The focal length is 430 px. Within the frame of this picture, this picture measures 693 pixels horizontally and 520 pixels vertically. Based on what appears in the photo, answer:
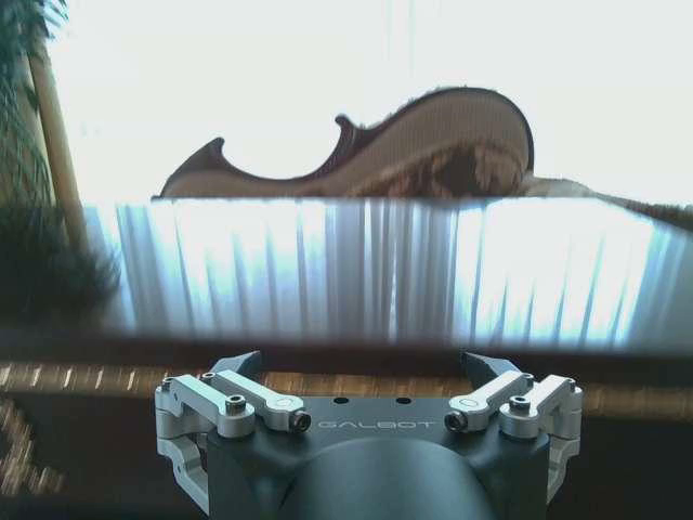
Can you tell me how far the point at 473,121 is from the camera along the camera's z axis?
5.057 ft

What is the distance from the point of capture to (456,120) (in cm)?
154.4

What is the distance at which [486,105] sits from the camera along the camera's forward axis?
154.2cm
